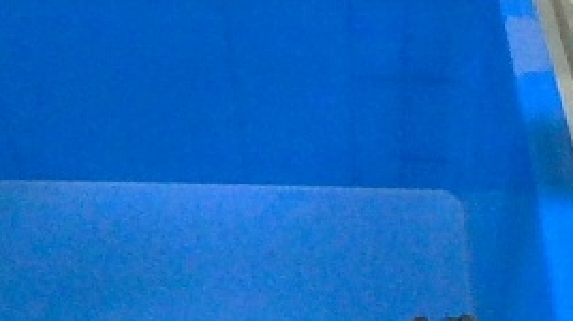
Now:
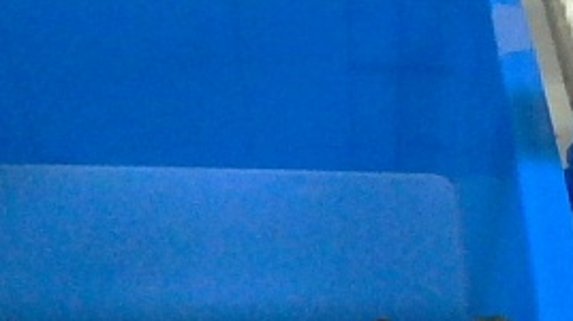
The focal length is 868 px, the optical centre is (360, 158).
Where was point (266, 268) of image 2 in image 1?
[262, 294]
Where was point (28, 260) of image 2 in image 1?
[8, 285]
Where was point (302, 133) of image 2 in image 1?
[300, 147]
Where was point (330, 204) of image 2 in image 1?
[330, 223]
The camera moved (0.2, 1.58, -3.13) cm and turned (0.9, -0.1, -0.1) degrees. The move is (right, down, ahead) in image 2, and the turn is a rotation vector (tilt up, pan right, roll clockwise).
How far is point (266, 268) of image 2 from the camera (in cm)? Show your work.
Match in image 1: (262, 294)
Lens distortion: small
With the camera's turn undone = (262, 294) rotated by (-0.9, 0.1, 0.1) degrees = (263, 308)
Parallax in y = 308 − 268 = 40 px
Pixels from centre = 308 − 158 = 150 px
Depth = (focal length × move down − pixels from centre × move ahead) / parallax = (868 × 1.58 − 150 × (-3.13)) / 40 = (1371.44 − (-469.5)) / 40 = 1840.94 / 40 = 46.0 cm
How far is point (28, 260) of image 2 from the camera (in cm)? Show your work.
Match in image 1: (8, 285)
Lens distortion: small
With the camera's turn undone = (8, 285) rotated by (-0.9, 0.1, 0.1) degrees = (9, 298)
Parallax in y = 298 − 260 = 38 px
Pixels from centre = 298 − 158 = 140 px
Depth = (focal length × move down − pixels from centre × move ahead) / parallax = (868 × 1.58 − 140 × (-3.13)) / 38 = (1371.44 − (-438.2)) / 38 = 1809.64 / 38 = 47.6 cm
